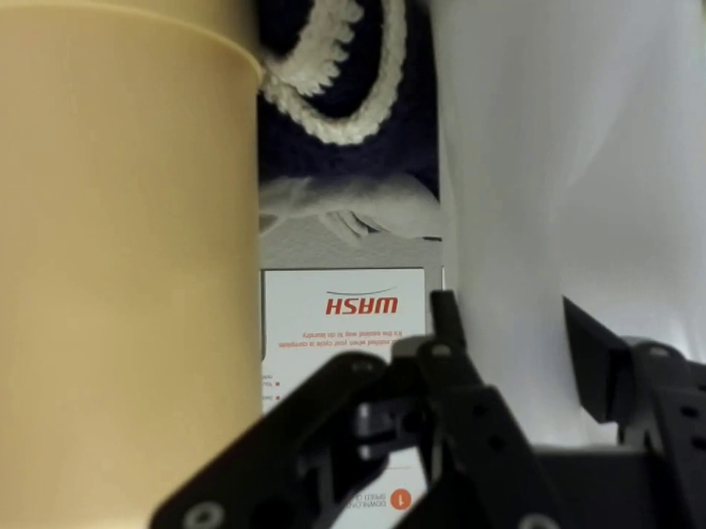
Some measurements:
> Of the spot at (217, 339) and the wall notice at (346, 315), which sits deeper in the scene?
The wall notice at (346, 315) is deeper.
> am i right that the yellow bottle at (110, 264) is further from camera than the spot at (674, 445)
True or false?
true
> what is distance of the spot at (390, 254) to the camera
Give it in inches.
Roughly 32.9 inches from the viewpoint.
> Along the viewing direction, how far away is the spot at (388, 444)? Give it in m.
Approximately 0.120 metres.
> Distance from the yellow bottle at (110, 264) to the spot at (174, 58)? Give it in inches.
It comes to 2.4 inches.
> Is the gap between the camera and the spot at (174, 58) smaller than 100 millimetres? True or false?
false
